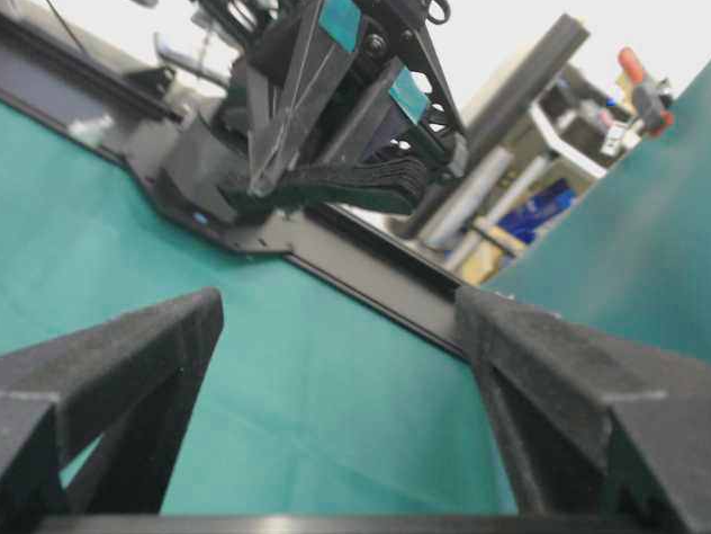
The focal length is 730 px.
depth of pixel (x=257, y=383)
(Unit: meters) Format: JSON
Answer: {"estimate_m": 0.609}
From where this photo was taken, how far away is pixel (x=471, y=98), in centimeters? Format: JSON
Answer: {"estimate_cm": 276.2}
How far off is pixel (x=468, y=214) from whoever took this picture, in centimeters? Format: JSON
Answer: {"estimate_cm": 297.4}
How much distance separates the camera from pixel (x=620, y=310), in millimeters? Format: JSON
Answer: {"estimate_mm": 712}
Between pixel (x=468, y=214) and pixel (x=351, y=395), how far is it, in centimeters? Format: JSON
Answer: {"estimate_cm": 236.7}
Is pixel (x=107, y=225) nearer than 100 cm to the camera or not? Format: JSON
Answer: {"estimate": true}
